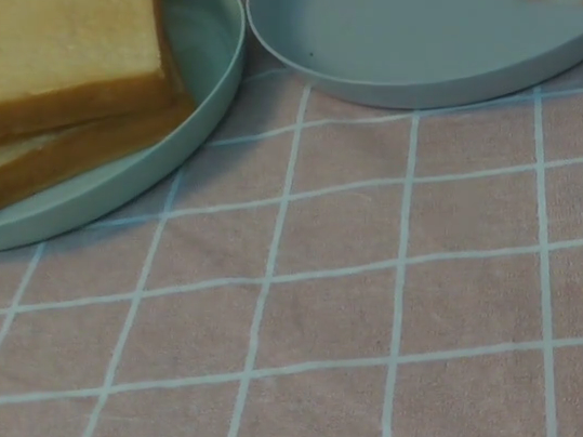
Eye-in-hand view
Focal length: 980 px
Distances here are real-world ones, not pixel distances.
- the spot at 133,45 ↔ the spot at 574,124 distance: 0.178 metres
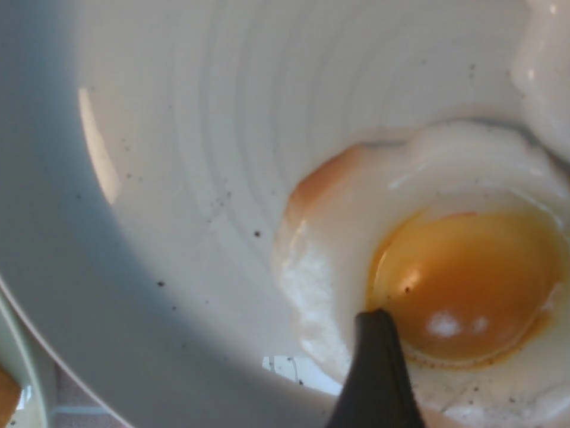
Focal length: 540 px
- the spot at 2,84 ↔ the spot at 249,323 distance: 0.074 metres
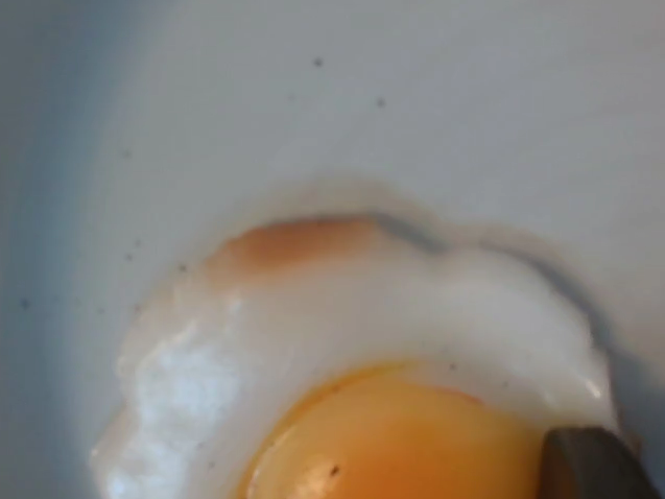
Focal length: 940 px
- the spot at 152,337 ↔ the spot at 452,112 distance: 0.046 metres
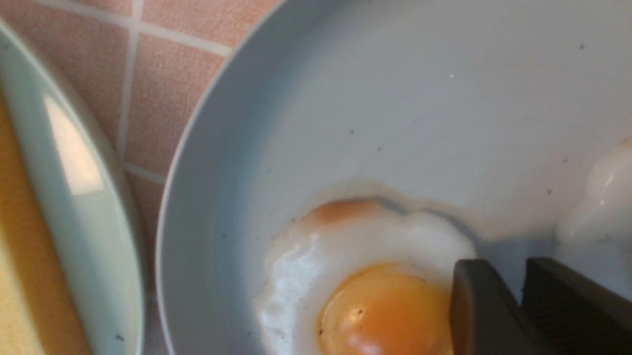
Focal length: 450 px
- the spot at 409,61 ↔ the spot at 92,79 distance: 0.090 metres
